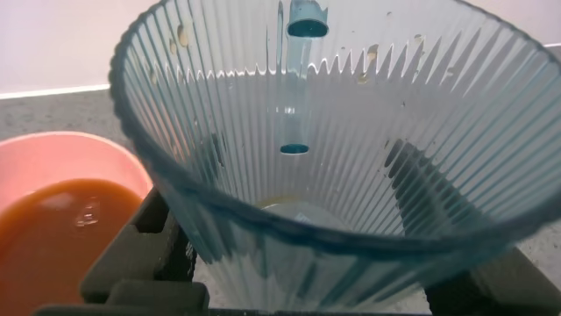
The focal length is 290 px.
[request] What's the depth of pixel (13,59) in this frame?
[reply] 10.5 inches
[request] So which is further, pixel (17,226) or pixel (63,105)?
[reply] Pixel (63,105)
[request] How far is pixel (29,280) from me, looking through this camera?
[reply] 7.4 inches
[request] which is nearer, pixel (35,266) or pixel (14,46)
[reply] Pixel (35,266)
[request] What distance separates pixel (63,105) from pixel (17,226)?
[reply] 5.7 inches
